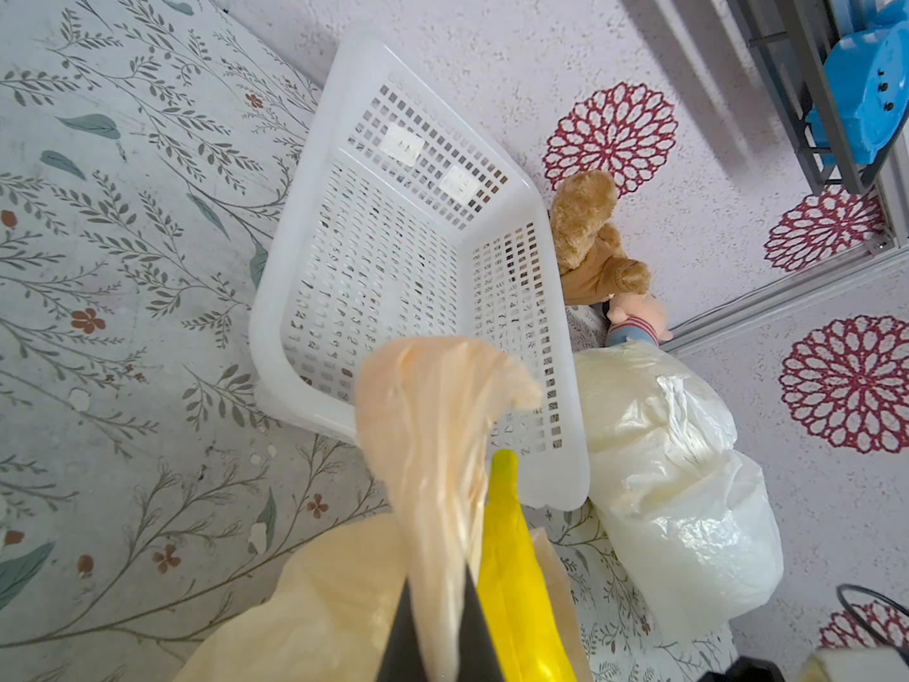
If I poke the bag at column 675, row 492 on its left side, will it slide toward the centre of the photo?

No.

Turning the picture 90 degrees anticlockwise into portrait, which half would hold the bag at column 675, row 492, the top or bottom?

Top.

